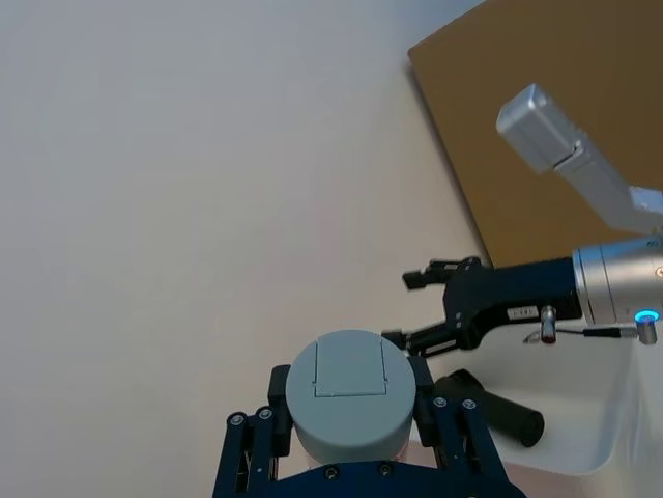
<question>how far away is the brown board at <518, 208> from point <515, 172>
I need it in cm. No need to be exact. Not visible? Then just say 'null'.</question>
<answer>7 centimeters.</answer>
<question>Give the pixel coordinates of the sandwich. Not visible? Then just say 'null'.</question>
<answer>null</answer>
